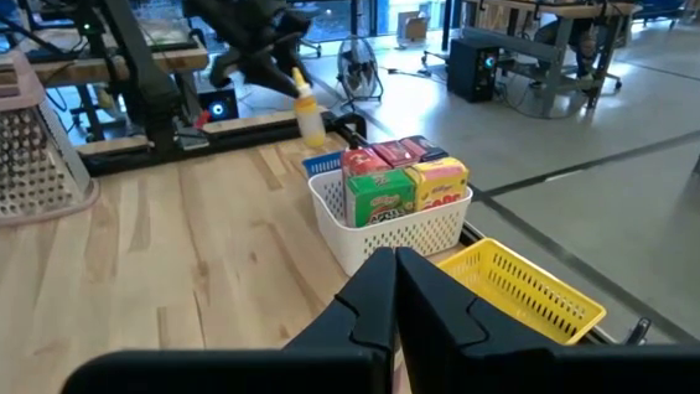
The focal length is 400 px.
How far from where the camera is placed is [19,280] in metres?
0.532

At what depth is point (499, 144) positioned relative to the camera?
2820mm

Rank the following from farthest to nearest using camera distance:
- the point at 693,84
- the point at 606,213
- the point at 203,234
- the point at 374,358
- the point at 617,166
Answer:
the point at 693,84 > the point at 617,166 > the point at 606,213 > the point at 203,234 > the point at 374,358

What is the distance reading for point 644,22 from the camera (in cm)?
539.5

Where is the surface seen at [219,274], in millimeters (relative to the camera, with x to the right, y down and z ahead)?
(-170, 101, 534)

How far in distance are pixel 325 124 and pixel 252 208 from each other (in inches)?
13.26

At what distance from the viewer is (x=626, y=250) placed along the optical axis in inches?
71.27

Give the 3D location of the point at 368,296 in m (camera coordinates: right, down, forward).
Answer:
(0.004, 0.019, 0.076)

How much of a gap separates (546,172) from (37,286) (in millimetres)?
2527

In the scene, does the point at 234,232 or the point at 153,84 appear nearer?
the point at 234,232

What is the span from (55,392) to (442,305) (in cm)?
47.3

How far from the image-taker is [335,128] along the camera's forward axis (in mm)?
928

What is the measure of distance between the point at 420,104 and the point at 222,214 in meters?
3.087

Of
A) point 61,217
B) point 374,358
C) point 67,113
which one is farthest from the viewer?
point 67,113

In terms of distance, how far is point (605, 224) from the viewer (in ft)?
6.499

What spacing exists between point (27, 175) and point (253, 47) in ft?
1.322

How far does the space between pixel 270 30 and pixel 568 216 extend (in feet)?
6.498

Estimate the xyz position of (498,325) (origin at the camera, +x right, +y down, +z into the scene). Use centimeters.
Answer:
(2.4, 2.1, 6.4)

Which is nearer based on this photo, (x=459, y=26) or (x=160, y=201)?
(x=160, y=201)

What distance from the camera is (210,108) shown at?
7.915ft

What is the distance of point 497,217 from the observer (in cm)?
206.8

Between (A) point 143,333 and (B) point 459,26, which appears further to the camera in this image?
(B) point 459,26

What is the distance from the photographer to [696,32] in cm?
509.9
